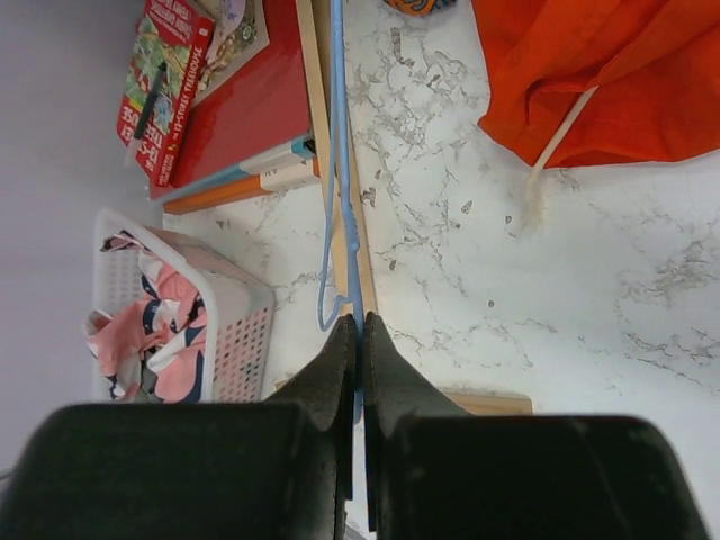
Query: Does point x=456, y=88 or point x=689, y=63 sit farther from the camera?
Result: point x=456, y=88
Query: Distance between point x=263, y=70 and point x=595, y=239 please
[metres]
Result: 0.321
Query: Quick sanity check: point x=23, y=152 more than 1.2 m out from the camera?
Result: no
